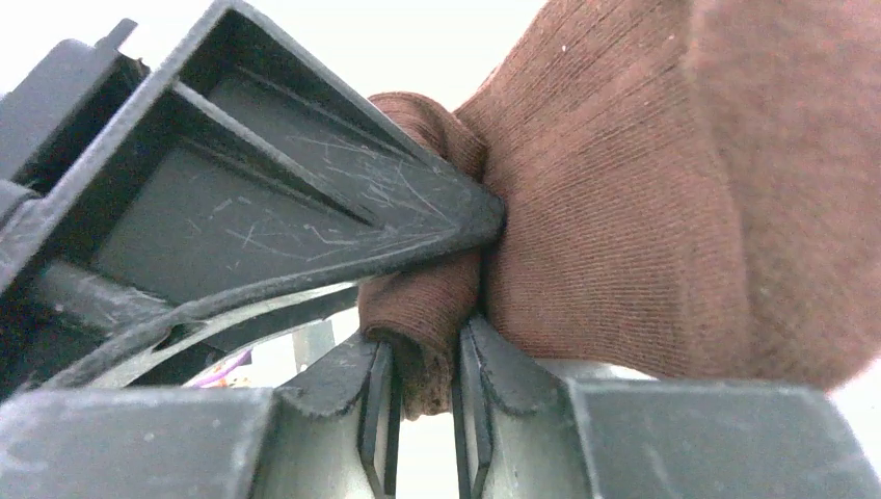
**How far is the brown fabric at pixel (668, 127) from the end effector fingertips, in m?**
roughly 0.090 meters

